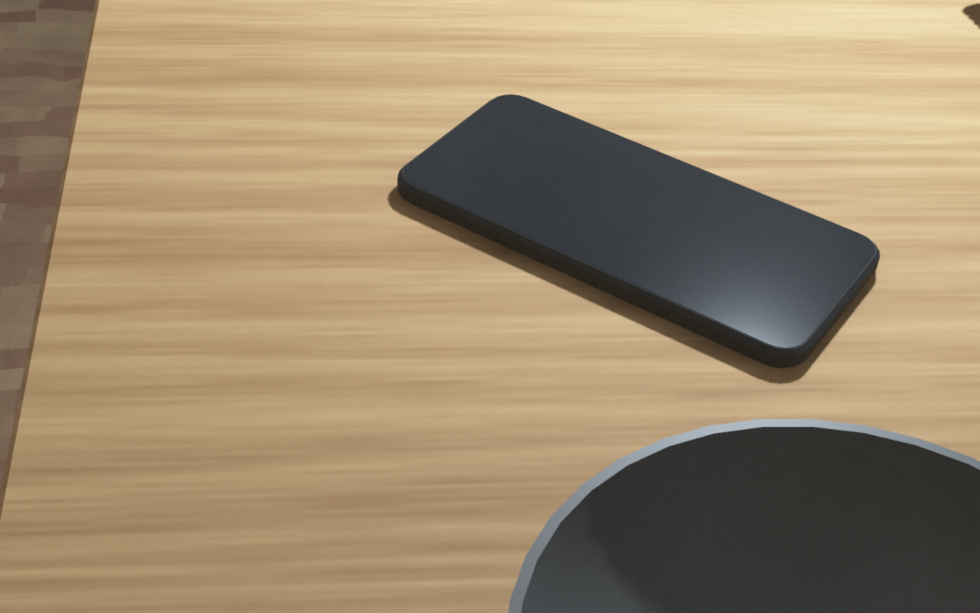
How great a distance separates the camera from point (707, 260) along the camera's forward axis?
527 millimetres

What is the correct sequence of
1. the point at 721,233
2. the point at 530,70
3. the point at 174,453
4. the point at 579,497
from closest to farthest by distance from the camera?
the point at 579,497, the point at 174,453, the point at 721,233, the point at 530,70

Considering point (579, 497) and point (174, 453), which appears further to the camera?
point (174, 453)

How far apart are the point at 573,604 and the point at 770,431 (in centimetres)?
7.4

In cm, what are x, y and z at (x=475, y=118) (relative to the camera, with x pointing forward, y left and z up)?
(58.5, 0.5, 7.0)

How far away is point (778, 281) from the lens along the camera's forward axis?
0.521m

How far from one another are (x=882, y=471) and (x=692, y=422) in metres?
0.074

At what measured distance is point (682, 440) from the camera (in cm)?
41.1

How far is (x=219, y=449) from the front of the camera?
457 mm

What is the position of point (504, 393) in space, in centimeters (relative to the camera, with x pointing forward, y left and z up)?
(48.3, -0.4, -2.7)

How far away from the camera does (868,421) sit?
1.587 ft

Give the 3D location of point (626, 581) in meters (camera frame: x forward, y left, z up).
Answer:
(0.403, -0.035, -0.071)

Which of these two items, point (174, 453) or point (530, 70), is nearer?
point (174, 453)

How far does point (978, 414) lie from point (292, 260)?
227 millimetres

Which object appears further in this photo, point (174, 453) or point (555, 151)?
point (555, 151)

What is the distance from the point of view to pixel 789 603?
417mm

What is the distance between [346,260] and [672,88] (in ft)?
0.562

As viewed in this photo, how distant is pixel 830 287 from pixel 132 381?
228mm

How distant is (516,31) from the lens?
65.3 centimetres

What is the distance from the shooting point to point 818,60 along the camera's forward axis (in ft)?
2.132

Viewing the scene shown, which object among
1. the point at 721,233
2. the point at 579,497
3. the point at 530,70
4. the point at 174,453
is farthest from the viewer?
the point at 530,70

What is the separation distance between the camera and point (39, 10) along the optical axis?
1.857 metres

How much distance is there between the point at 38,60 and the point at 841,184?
137.3cm
